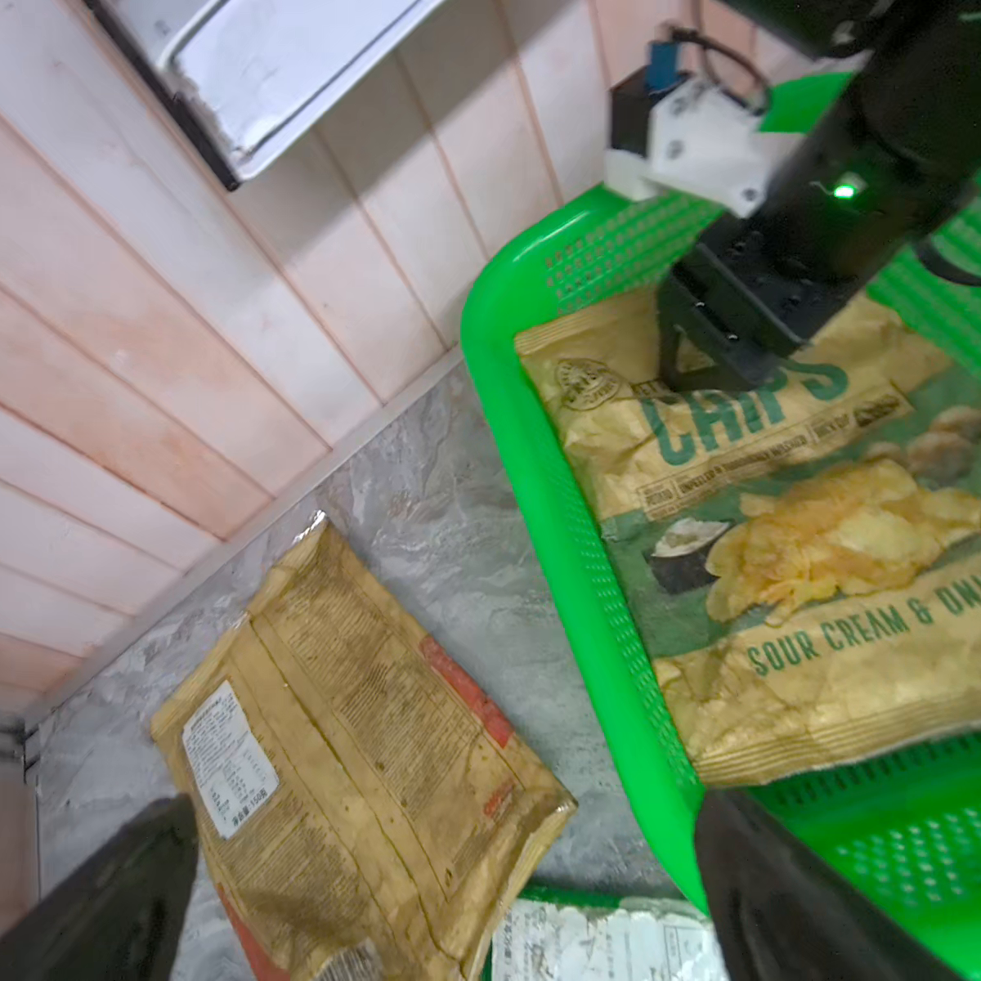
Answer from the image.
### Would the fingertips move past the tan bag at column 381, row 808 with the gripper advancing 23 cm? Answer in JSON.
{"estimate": true}

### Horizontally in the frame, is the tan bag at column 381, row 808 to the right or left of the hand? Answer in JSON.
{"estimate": "left"}

